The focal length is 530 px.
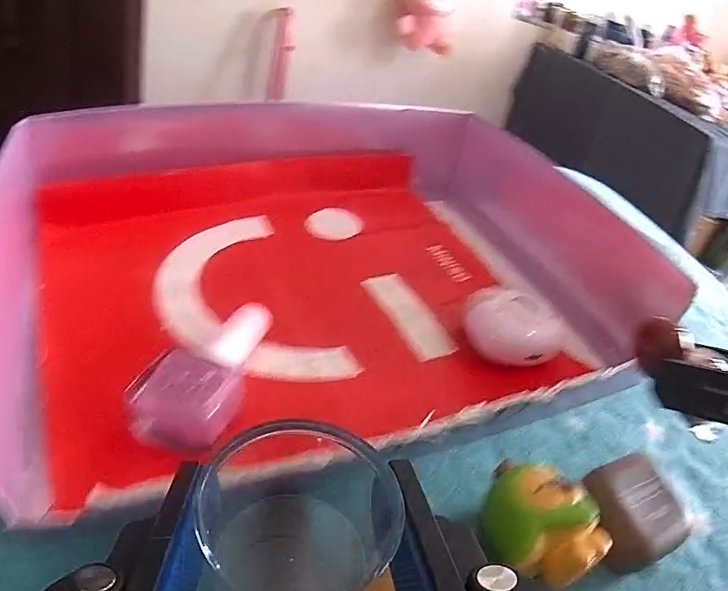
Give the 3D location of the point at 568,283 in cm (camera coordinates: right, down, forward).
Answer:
(13.1, -0.9, 32.4)

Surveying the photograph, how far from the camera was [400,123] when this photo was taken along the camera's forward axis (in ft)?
1.193

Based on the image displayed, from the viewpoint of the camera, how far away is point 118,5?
2.408ft

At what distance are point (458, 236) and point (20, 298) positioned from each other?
264mm

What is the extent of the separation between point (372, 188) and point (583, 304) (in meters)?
0.163

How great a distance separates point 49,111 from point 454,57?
3.468ft

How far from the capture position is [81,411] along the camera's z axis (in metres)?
0.183

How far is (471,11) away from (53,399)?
1.480 m

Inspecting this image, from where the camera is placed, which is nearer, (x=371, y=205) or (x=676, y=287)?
(x=676, y=287)

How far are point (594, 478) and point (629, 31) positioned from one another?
5.375 ft

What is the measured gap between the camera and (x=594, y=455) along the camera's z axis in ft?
0.740

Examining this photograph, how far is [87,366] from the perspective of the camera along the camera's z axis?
20.3 centimetres

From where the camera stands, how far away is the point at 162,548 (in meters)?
0.079

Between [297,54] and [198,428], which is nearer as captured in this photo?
[198,428]

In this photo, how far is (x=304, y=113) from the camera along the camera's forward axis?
0.328m

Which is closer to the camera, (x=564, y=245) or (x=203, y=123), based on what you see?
(x=203, y=123)

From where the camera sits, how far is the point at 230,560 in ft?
0.353

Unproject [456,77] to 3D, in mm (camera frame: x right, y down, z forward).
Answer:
(276, -623, 1434)

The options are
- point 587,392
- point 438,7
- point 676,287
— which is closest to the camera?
point 587,392

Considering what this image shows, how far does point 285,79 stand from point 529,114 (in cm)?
73.4

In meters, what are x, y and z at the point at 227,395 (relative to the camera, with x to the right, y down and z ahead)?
(-0.048, 0.035, 0.182)

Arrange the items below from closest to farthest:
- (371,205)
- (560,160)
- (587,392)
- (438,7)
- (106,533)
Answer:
(106,533) → (587,392) → (371,205) → (438,7) → (560,160)

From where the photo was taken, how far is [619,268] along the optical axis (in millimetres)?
285
